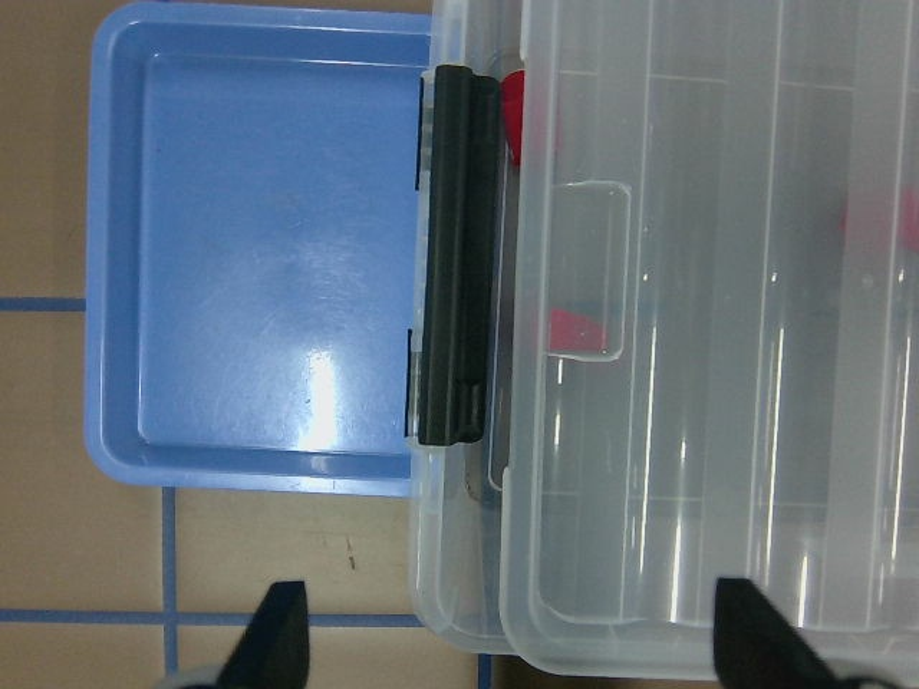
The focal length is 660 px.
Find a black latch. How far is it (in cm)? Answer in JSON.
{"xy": [467, 142], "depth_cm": 31.7}
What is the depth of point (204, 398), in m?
0.49
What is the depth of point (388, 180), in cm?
48.5
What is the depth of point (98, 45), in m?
0.46
